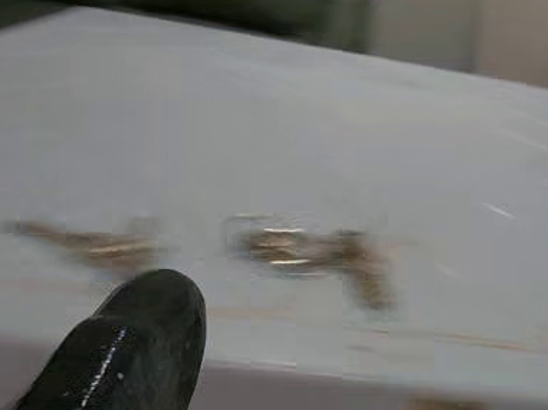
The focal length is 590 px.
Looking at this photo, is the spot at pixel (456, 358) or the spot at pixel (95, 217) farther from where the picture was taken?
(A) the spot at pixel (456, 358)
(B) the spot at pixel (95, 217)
B

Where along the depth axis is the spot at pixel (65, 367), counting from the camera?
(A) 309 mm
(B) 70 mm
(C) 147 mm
B

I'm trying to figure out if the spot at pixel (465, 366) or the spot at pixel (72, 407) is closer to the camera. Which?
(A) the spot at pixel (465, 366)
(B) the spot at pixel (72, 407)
B

